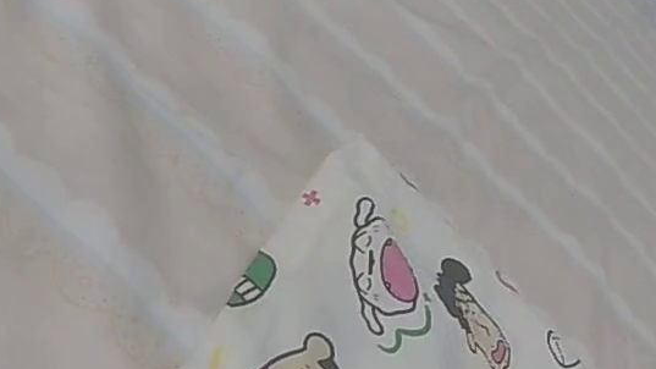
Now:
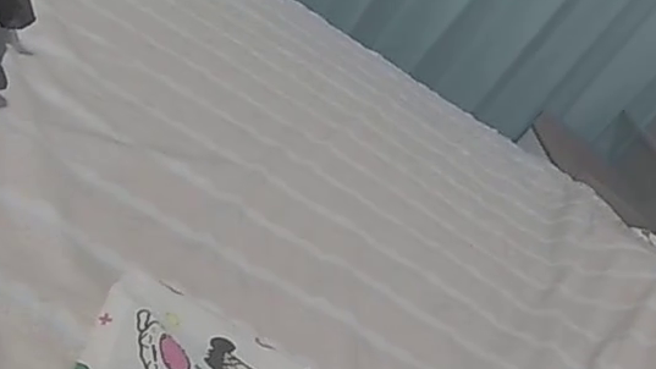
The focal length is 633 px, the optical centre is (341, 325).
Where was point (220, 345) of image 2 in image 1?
[453, 270]
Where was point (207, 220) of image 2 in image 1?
[450, 101]
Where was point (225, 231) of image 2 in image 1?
[470, 121]
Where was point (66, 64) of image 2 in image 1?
out of view
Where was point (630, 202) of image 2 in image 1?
out of view
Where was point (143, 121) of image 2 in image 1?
out of view
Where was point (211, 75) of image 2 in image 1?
out of view
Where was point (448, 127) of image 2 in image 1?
out of view
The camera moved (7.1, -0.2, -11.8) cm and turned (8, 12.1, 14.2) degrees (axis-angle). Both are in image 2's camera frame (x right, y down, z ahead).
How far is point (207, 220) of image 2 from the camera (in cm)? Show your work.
Match in image 1: (450, 101)
Lens distortion: too large to triangulate
Estimated depth ≈ 54.6 cm
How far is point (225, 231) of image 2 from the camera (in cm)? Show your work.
Match in image 1: (470, 121)
Lens distortion: too large to triangulate
Estimated depth ≈ 55.0 cm
